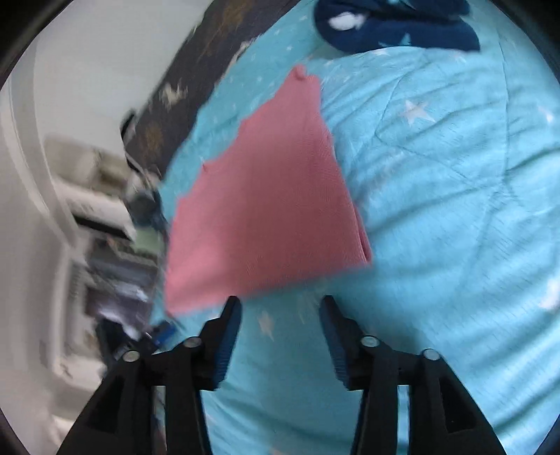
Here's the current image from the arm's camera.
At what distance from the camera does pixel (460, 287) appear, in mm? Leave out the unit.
66

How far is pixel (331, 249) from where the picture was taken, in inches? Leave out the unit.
4.6

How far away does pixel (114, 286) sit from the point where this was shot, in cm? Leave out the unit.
362.8

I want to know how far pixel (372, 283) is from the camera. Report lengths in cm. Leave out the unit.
9.6

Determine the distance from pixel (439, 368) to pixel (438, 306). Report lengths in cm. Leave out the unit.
2.8

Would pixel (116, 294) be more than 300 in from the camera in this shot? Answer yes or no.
no

